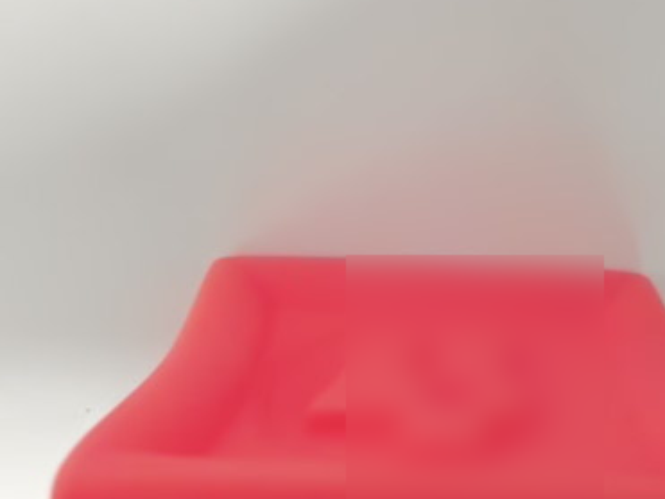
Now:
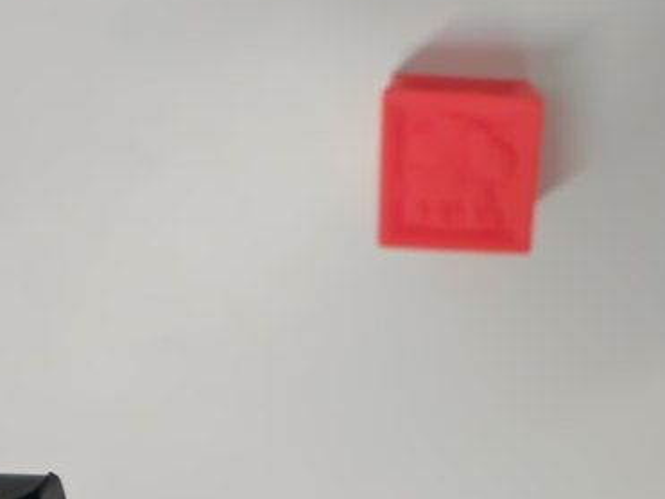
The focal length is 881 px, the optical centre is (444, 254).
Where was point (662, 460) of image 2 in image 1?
out of view
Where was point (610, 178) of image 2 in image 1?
out of view
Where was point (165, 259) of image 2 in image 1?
out of view
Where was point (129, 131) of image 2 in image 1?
out of view
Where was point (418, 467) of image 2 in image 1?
out of view
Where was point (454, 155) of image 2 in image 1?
out of view
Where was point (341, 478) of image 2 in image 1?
out of view
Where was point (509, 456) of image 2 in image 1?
out of view
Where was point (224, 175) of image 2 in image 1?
out of view
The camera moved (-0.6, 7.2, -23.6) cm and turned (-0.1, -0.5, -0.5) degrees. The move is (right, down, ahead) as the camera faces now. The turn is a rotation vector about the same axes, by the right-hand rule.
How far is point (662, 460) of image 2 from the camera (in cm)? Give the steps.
In image 1: out of view, so can't triangulate
Depth by eye ~ 39.1 cm
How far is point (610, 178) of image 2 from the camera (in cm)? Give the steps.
In image 1: out of view, so can't triangulate
Depth by eye ~ 35.7 cm
